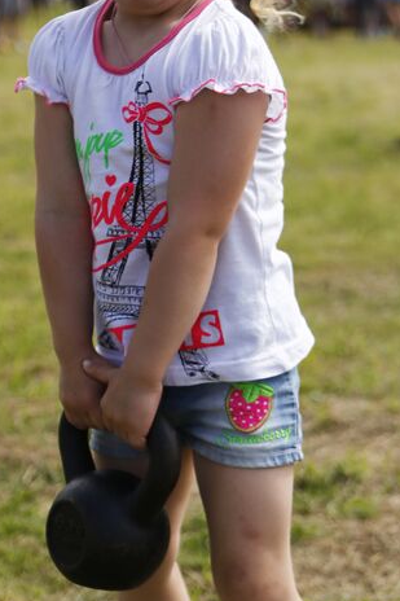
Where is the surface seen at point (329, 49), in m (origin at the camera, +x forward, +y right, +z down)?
(19.85, 1.97, -3.82)

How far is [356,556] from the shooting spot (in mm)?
3250

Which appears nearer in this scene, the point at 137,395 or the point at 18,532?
the point at 137,395

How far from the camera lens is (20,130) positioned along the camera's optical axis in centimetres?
1036

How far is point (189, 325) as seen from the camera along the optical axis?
6.28 feet

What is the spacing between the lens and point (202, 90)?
186 cm

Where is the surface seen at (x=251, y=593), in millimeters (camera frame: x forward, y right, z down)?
(2073, 84, 476)

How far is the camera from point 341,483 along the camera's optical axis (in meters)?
3.68

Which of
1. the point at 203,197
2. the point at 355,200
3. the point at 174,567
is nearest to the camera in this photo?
the point at 203,197

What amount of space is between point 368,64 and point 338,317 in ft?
40.2

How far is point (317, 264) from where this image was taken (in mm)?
5983

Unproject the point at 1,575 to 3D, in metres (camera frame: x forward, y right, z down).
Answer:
(3.10, -0.48, 0.67)

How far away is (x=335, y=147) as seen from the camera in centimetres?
930

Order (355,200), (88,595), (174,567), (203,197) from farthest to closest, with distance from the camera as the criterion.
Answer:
(355,200), (88,595), (174,567), (203,197)

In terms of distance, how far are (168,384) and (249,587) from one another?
1.18 ft

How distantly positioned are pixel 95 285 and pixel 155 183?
23 cm

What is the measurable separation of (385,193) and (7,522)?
183 inches

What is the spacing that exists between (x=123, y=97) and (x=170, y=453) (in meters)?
0.55

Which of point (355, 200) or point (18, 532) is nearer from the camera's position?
point (18, 532)

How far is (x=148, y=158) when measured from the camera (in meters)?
1.95

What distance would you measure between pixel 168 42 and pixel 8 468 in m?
2.11

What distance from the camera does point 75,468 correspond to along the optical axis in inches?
83.0

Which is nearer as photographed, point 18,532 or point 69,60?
point 69,60
